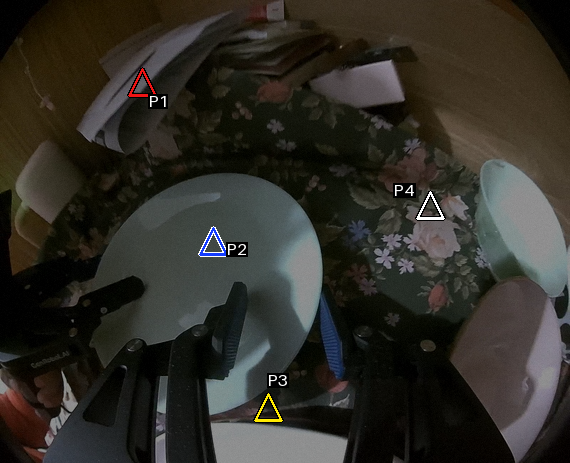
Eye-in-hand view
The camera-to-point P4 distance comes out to 16.2 centimetres.
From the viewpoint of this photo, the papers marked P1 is 9.2 centimetres away.
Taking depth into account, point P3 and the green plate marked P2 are 11.7 centimetres apart.
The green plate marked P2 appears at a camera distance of 14.4 centimetres.
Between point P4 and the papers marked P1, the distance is 24.1 centimetres.
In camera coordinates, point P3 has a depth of 10.9 centimetres.
